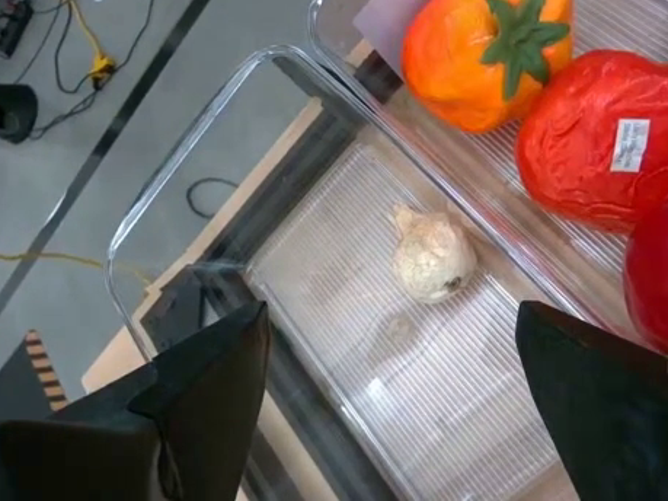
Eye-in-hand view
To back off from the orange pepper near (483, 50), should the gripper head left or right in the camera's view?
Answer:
Left
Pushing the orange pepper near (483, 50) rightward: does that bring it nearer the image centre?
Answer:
No
